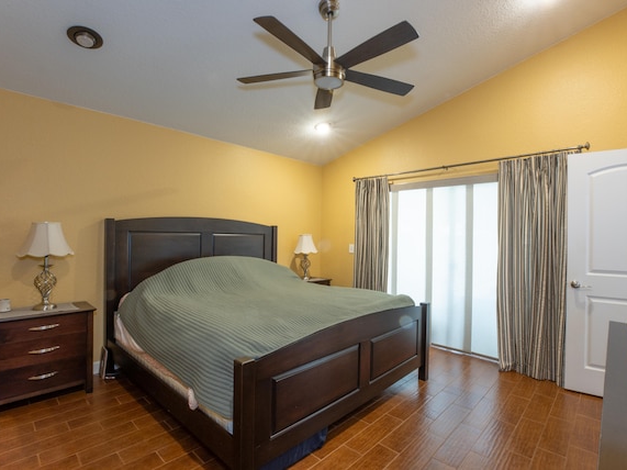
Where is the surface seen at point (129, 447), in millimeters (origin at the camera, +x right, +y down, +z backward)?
(-1128, 1303, -2085)

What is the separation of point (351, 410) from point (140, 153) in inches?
120

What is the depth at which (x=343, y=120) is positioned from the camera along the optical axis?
13.0 feet

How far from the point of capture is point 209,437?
71.0 inches

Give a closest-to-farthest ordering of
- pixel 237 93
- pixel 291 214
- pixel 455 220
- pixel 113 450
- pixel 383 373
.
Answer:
pixel 113 450 < pixel 383 373 < pixel 237 93 < pixel 455 220 < pixel 291 214

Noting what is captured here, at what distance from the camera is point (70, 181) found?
9.87ft

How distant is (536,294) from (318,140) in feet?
9.88

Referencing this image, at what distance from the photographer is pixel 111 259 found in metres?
3.13

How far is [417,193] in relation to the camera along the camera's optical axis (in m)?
4.12

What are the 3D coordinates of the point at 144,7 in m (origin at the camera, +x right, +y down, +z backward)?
(-1.07, -1.45, -2.15)

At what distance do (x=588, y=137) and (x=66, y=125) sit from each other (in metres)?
4.59

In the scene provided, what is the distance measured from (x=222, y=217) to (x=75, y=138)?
1580 millimetres

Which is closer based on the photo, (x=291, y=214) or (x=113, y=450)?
(x=113, y=450)

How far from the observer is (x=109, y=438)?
218 cm

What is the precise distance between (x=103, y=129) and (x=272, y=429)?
302 centimetres

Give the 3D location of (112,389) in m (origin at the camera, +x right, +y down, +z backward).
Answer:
(-1.69, 1.30, -2.87)

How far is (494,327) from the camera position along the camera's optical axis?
3512mm

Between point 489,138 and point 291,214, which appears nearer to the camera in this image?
point 489,138

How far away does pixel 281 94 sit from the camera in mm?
3315

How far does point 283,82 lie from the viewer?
3.14m

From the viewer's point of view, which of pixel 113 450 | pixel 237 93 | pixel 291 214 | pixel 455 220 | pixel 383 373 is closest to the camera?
pixel 113 450

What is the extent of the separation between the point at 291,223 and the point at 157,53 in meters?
2.70
